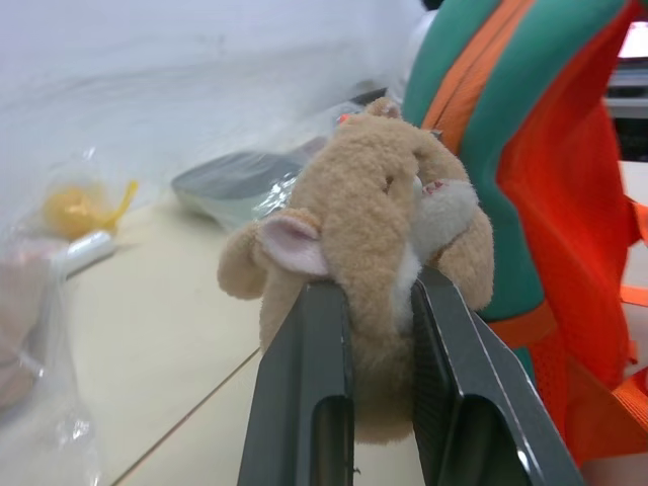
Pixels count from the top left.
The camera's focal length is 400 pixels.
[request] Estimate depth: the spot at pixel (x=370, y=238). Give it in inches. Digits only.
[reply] 3.2
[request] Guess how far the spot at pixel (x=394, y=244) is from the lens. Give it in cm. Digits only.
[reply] 8.3
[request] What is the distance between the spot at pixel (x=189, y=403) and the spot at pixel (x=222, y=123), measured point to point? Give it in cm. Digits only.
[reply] 60.3
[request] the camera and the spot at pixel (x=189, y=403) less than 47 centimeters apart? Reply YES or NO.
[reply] YES
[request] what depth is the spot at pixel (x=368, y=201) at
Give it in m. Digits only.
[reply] 0.087
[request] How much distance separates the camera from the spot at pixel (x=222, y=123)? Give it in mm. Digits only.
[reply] 756
